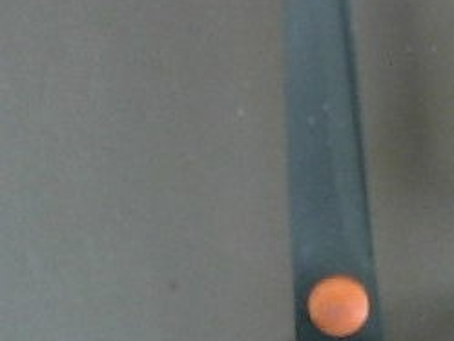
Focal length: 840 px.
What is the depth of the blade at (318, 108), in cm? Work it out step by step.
Actual size ≈ 1.2 cm
Opposite edges: (286, 112), (357, 105)
Apparent size = √((357 - 286)² + (112 - 105)²) = 71 px
Depth = focal length × actual size / apparent size = 840 × 1.2 / 71 = 14.2 cm
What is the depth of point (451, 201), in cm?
15.8
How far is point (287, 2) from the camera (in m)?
0.15
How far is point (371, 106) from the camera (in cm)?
15.4
